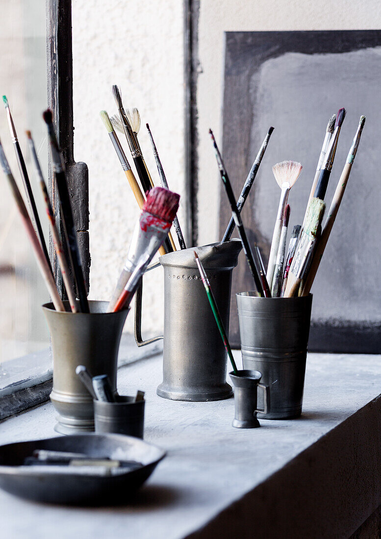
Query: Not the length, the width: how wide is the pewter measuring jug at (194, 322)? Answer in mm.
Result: Approx. 91mm
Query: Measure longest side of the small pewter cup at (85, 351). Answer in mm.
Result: Approx. 113mm
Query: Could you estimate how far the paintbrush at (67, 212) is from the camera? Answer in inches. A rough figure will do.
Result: Approx. 29in
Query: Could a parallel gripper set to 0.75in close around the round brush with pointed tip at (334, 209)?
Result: Yes
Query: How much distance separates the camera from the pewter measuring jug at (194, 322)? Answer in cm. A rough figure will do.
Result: Approx. 88cm
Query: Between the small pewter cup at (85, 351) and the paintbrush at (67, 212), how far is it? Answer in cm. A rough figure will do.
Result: Approx. 12cm
